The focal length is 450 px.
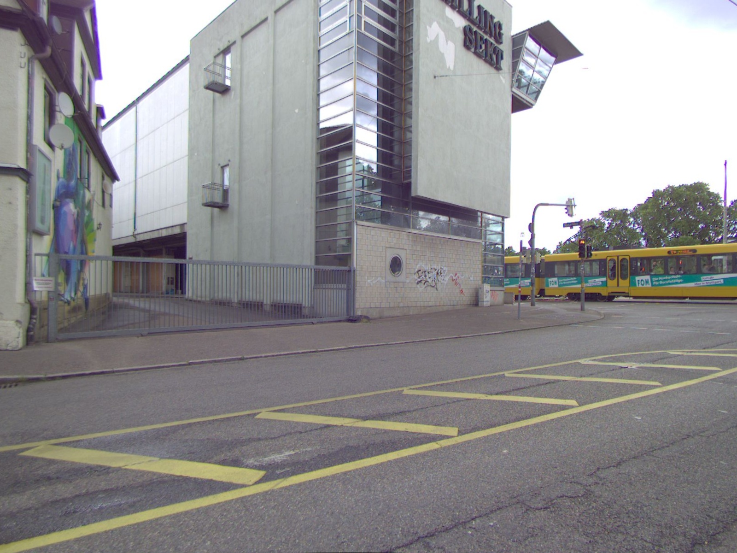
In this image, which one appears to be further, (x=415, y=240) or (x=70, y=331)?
(x=415, y=240)

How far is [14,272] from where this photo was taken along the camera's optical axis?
9391 mm

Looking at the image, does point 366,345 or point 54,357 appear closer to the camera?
point 54,357

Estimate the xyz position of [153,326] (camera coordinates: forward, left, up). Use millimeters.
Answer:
(11937, 5752, -1290)

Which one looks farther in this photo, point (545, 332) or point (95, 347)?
point (545, 332)

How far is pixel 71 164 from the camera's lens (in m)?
14.6

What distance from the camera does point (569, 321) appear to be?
1594cm

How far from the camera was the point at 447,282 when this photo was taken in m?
22.2

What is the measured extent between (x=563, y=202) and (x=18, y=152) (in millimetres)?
29428

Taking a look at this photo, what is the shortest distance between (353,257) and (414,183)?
3.93m

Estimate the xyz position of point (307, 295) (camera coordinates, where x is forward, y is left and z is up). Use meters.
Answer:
(18.86, 2.55, -0.76)

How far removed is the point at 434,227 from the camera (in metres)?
22.1

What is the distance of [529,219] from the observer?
26700 millimetres

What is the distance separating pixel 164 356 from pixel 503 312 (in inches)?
538

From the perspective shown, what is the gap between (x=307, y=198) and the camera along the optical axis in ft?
62.7

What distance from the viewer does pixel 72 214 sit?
14902 mm

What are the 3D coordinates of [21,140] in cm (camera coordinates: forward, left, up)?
(987, 770, 290)

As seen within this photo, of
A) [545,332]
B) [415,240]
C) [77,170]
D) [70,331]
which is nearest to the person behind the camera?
[70,331]

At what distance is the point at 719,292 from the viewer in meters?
28.2

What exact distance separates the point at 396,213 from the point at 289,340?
399 inches

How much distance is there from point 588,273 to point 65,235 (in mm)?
31379

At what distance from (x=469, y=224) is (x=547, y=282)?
14103 mm

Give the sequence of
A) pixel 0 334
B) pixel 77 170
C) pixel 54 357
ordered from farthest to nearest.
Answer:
pixel 77 170, pixel 0 334, pixel 54 357
